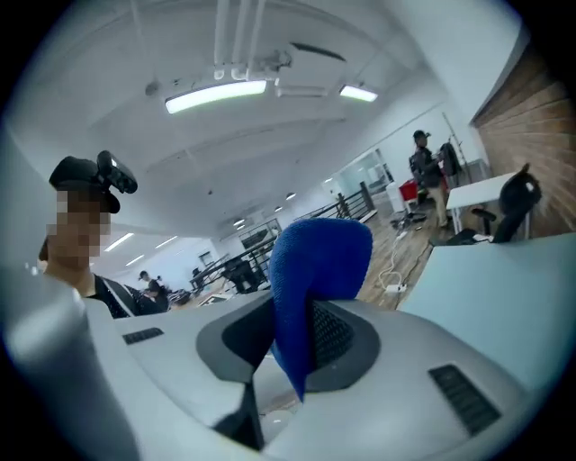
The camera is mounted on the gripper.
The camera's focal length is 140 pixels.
[INFO] closer one (the surface at [278, 107], the surface at [301, 122]): The surface at [278, 107]
[INFO] the surface at [409, 188] distance from lens: 2.77 meters
[INFO] camera-to-surface at [274, 111] distance: 2.35 meters
[INFO] estimated depth of the surface at [236, 142]: 2.70 meters
[INFO] the surface at [226, 110] distance to camera: 1.82 meters
[INFO] depth of the surface at [391, 260]: 1.87 meters
[INFO] range the surface at [301, 122] to the surface at [278, 107]: 0.96 meters
